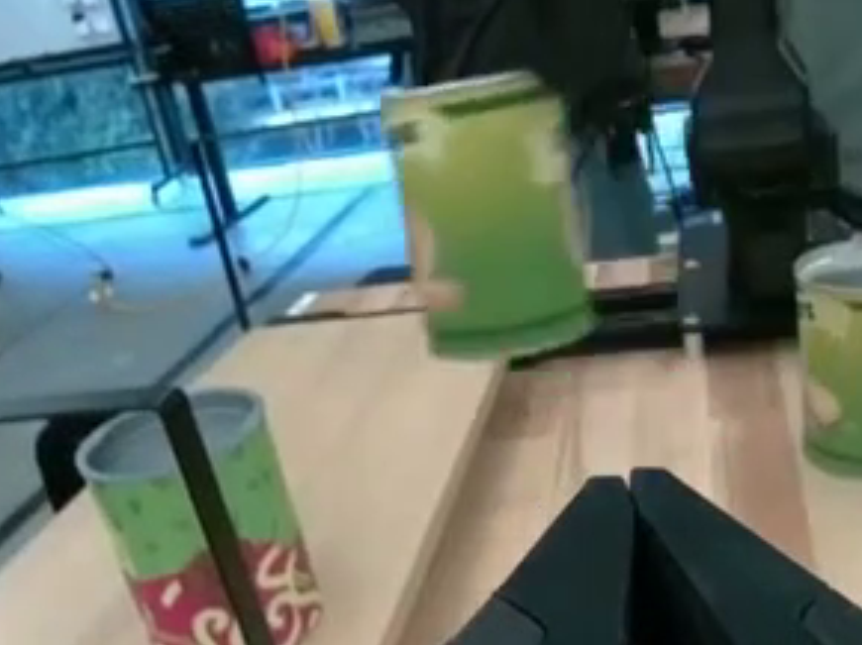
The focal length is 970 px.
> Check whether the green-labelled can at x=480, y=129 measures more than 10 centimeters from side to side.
No
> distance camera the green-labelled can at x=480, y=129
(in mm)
336 millimeters
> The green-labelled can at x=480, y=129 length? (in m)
0.100 meters
